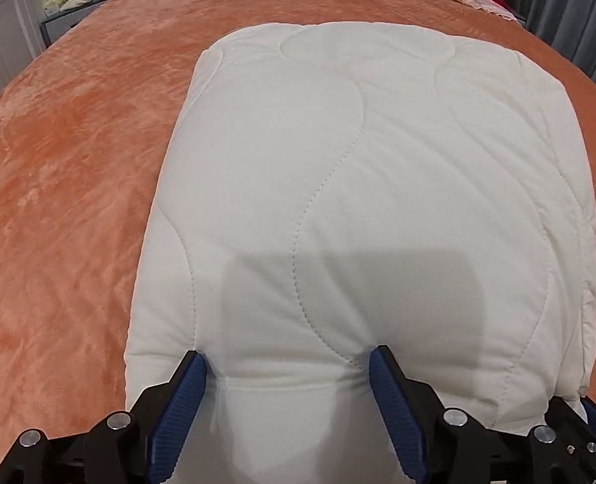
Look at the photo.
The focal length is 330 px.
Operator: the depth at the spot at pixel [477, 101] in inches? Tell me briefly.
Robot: I'd say 5.7 inches.
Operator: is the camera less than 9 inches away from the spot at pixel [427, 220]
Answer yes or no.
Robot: yes
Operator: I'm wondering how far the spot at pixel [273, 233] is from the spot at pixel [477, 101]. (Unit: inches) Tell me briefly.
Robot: The distance is about 5.1 inches.
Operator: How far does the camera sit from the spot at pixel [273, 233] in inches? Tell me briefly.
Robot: 4.7 inches.
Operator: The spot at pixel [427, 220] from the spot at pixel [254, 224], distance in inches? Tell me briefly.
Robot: I'd say 2.5 inches.
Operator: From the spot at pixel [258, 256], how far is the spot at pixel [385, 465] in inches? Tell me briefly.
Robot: approx 3.6 inches
